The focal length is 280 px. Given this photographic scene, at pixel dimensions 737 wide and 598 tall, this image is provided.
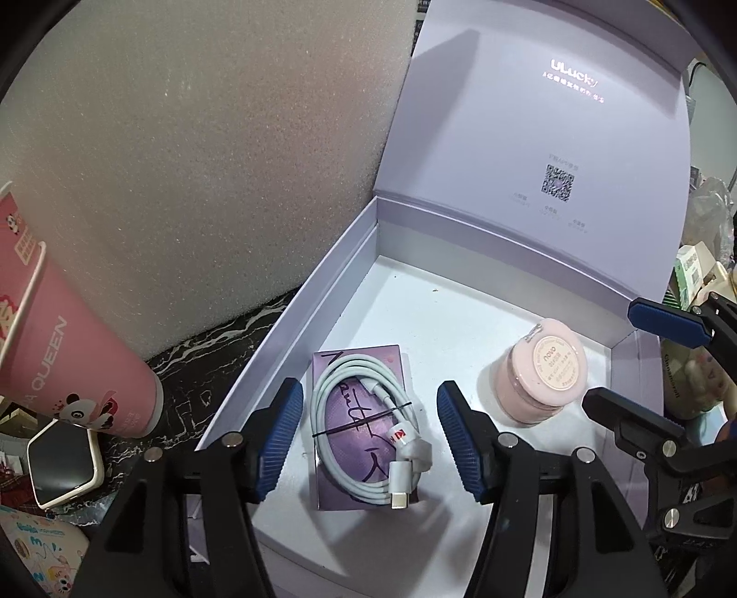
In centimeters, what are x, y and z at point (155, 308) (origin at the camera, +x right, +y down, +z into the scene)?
(-14.1, -0.2, 14.9)

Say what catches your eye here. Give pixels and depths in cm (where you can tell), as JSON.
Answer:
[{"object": "small purple box", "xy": [356, 413], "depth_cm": 13.9}, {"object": "coiled white cable", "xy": [369, 433]}, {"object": "white foam board", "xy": [207, 161], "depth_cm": 10.9}, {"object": "pink cup", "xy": [69, 341]}, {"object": "open lilac gift box", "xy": [295, 318], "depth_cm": 13.8}, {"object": "round pink jar", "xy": [539, 373], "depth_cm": 12.9}]

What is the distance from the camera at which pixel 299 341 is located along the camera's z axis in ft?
0.483

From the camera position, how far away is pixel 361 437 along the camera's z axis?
5.23 inches

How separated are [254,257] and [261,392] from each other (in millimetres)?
86

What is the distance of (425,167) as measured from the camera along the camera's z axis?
158mm

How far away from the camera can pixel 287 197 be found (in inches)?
5.92

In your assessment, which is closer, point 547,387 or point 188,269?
point 547,387

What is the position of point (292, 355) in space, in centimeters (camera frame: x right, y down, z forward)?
(-4.0, 2.4, 14.6)

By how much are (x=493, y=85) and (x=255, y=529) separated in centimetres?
30.5

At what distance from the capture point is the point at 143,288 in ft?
0.439

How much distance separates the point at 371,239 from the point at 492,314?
10.1 centimetres

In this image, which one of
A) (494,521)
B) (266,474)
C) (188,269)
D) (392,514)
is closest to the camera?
(494,521)

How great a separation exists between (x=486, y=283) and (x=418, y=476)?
13.7 centimetres

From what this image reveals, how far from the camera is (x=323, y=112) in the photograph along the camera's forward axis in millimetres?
124

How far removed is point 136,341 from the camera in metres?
0.155

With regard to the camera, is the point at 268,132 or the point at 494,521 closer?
the point at 494,521

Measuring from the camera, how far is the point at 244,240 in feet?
0.508
